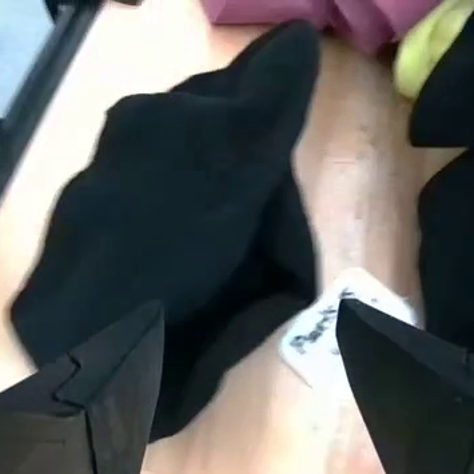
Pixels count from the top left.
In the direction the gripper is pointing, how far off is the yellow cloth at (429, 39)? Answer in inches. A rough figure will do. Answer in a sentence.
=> Only counting the approach direction, the yellow cloth at (429, 39) is forward of the fingertip plane by 4 inches.
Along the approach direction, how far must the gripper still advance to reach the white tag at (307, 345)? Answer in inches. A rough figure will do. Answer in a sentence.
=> Depth-wise, along the approach, the white tag at (307, 345) lies in front of the fingers by 2 inches.
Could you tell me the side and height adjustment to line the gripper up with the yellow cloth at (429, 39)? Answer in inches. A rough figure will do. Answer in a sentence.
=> To face the yellow cloth at (429, 39) head-on, the hand should translate 3 inches to the right and 3 inches up.
